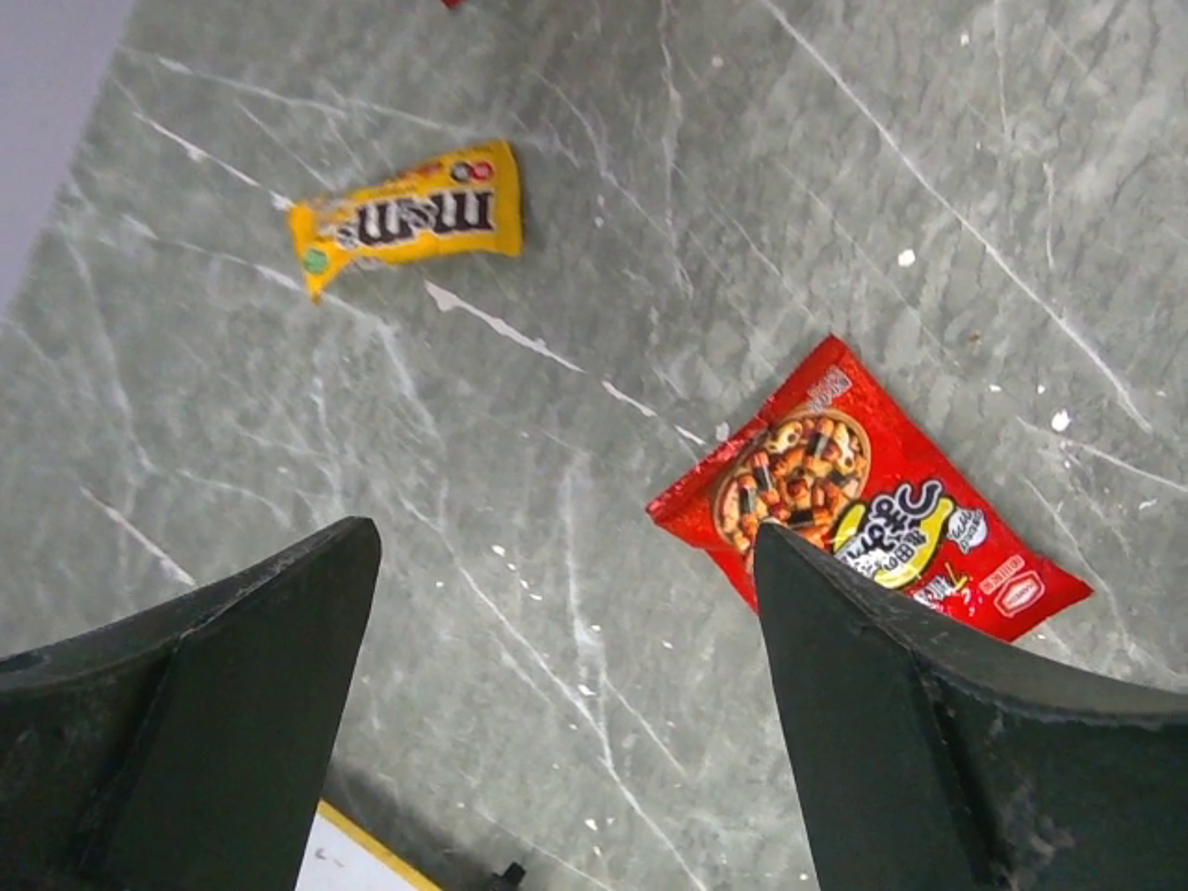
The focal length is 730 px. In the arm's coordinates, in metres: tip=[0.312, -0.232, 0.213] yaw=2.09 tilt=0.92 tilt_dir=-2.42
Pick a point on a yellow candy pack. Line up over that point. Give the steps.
Yellow candy pack: at (451, 205)
Spot straight below the gripper: (708, 503)
Error right in the image ≈ -0.126 m
Error up in the image ≈ 0.146 m
Image right, in the arm's axes = (cos(yaw), sin(yaw)) = (cos(2.09), sin(2.09)) = (-0.496, 0.868)
Image up, in the arm's axes = (-sin(yaw), cos(yaw)) = (-0.868, -0.496)
Move = error right × image right + error up × image up = -0.126 × (-0.496, 0.868) + 0.146 × (-0.868, -0.496) = (-0.064, -0.182) m
New position = tip + move = (0.312, -0.232) + (-0.064, -0.182) = (0.248, -0.414) m
Distance to move = √((-0.064)² + (-0.182)²) = 0.193 m
Already lined up (within 0.02 m)? 0.193 ≥ 0.02, so no
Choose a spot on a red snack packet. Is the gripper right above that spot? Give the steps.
Red snack packet: at (830, 463)
Spot straight below the gripper: (708, 503)
Error right in the image ≈ 0.052 m
Error up in the image ≈ 0.018 m
Image right, in the arm's axes = (cos(yaw), sin(yaw)) = (cos(2.09), sin(2.09)) = (-0.496, 0.868)
Image up, in the arm's axes = (-sin(yaw), cos(yaw)) = (-0.868, -0.496)
Move = error right × image right + error up × image up = 0.052 × (-0.496, 0.868) + 0.018 × (-0.868, -0.496) = (-0.041, 0.036) m
New position = tip + move = (0.312, -0.232) + (-0.041, 0.036) = (0.271, -0.196) m
Distance to move = √((-0.041)² + 0.036²) = 0.055 m
Lined up (within 0.02 m)? 0.055 ≥ 0.02, so no
